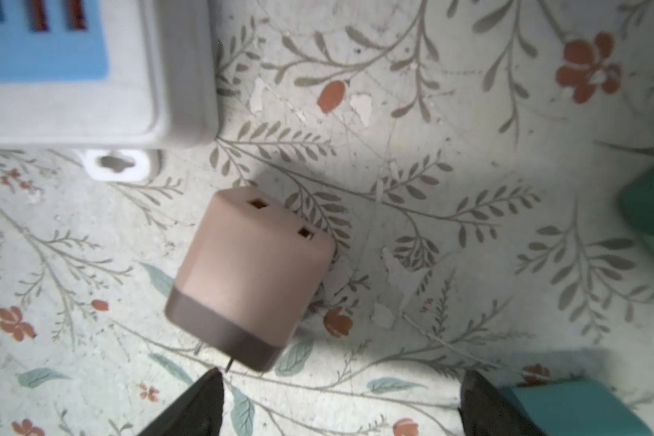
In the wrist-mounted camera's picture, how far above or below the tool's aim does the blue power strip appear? The up/down move of the end effector in its own frame that lines it up with the blue power strip is 98 millimetres up.
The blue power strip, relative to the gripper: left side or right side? For alignment with the blue power strip, the direction of travel is left.
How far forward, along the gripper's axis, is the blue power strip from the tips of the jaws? The along-axis distance from the fingertips to the blue power strip works out to 18 millimetres.
